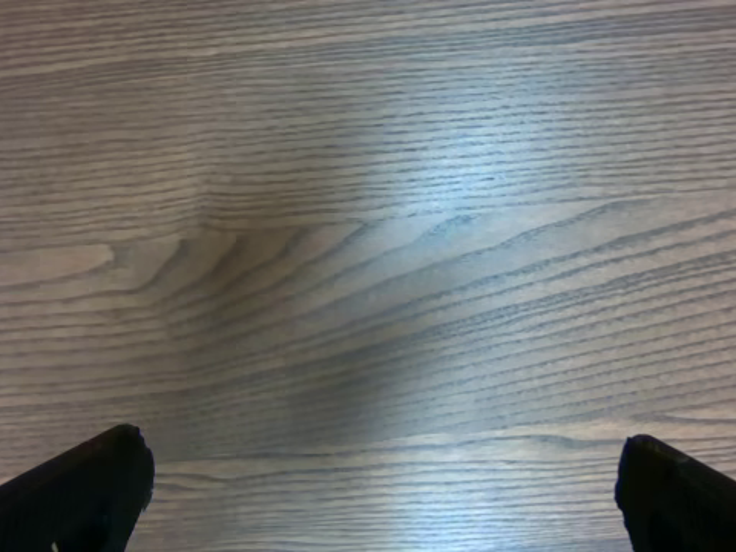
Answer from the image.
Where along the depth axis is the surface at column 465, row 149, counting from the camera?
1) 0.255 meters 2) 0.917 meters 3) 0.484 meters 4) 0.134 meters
1)
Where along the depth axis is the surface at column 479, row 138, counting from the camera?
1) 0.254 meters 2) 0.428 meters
1)
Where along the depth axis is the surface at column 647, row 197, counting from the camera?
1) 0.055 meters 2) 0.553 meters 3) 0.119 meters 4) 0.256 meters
4)
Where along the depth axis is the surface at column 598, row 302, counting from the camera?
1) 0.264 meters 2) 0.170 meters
1)
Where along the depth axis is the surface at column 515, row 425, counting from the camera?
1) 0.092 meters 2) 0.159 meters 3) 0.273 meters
3)
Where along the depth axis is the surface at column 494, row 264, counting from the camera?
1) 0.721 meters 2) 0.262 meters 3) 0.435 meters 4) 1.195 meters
2)
